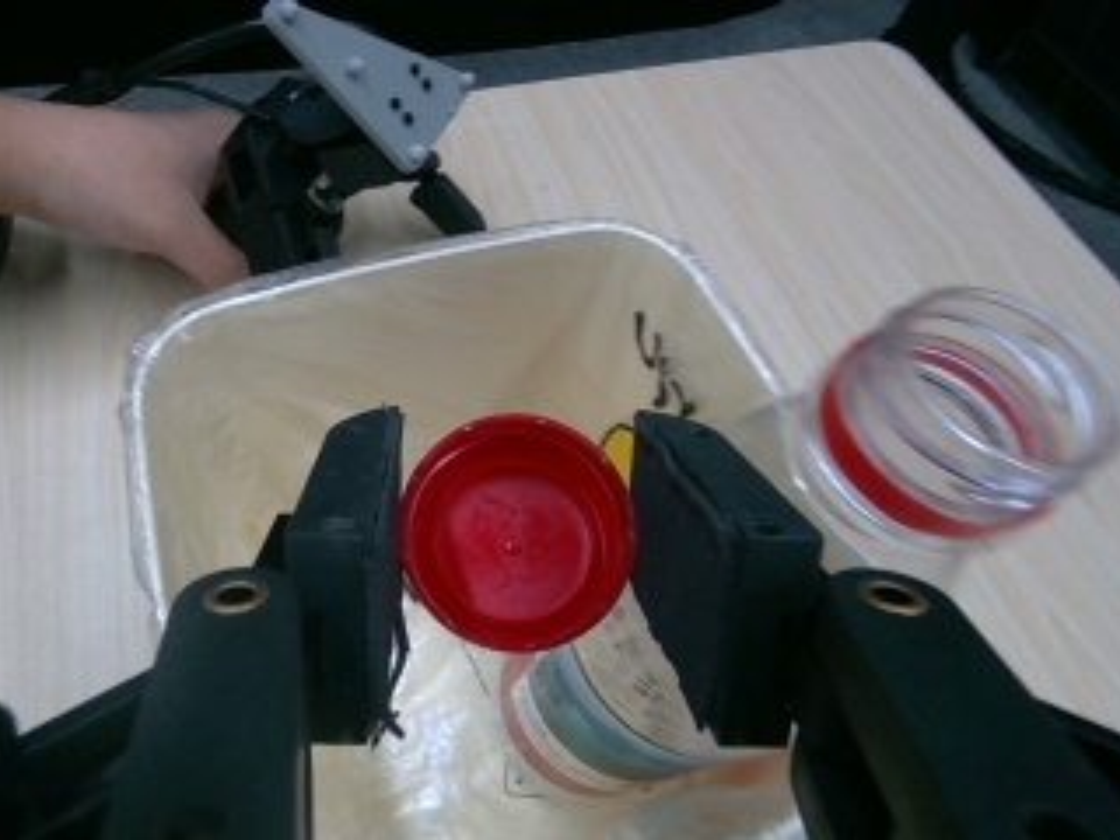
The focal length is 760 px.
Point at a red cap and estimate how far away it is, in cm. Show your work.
Location: (516, 505)
Opposite edges: (518, 414), (518, 649)
Apparent size = 649 − 414 = 235 px
Actual size ≈ 2.8 cm
Distance = focal length × actual size / apparent size = 760 × 2.8 / 235 = 9.1 cm
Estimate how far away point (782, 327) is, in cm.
39.6
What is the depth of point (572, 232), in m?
0.221
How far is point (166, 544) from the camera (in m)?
0.173
